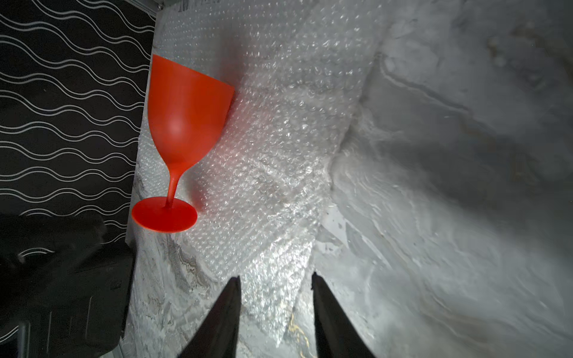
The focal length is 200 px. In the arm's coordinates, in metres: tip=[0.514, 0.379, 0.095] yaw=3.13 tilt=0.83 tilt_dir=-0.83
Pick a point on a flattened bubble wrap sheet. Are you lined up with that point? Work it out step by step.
Flattened bubble wrap sheet: at (278, 155)
Going straight down, the gripper lands at: (338, 255)
Offset right in the picture: about -0.056 m
Offset up in the picture: about 0.080 m
Picture right, in the arm's axes = (cos(yaw), sin(yaw)) = (cos(3.13), sin(3.13)) = (-1.000, 0.012)
Picture up, in the arm's axes = (-sin(yaw), cos(yaw)) = (-0.012, -1.000)
Move = offset right * picture right + offset up * picture up = -0.056 * (-1.000, 0.012) + 0.080 * (-0.012, -1.000) = (0.055, -0.081) m
New position = tip + move = (0.514, 0.379) + (0.055, -0.081) = (0.569, 0.298) m
Length of the move = sqrt(0.055^2 + (-0.081)^2) = 0.098 m
Lined up (within 0.02 m)? 0.098 >= 0.02, so no
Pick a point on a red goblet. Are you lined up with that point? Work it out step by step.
Red goblet: at (185, 117)
Going straight down, the gripper lands at: (338, 255)
Offset right in the picture: about -0.125 m
Offset up in the picture: about 0.113 m
Picture right, in the arm's axes = (cos(yaw), sin(yaw)) = (cos(3.13), sin(3.13)) = (-1.000, 0.012)
Picture up, in the arm's axes = (-sin(yaw), cos(yaw)) = (-0.012, -1.000)
Move = offset right * picture right + offset up * picture up = -0.125 * (-1.000, 0.012) + 0.113 * (-0.012, -1.000) = (0.124, -0.115) m
New position = tip + move = (0.514, 0.379) + (0.124, -0.115) = (0.638, 0.264) m
Length of the move = sqrt(0.124^2 + (-0.115)^2) = 0.169 m
Lined up (within 0.02 m)? 0.169 >= 0.02, so no
